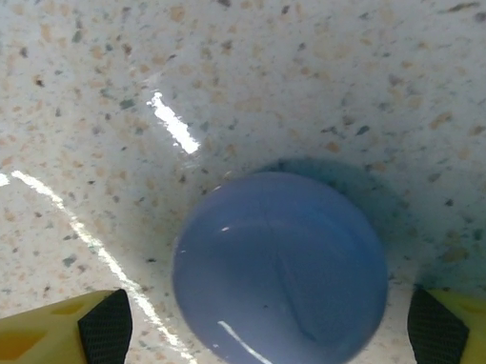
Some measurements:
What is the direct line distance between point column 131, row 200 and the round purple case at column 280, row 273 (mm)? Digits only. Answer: 48
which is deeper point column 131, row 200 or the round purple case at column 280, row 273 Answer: point column 131, row 200
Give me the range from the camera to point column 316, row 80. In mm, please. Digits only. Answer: 81
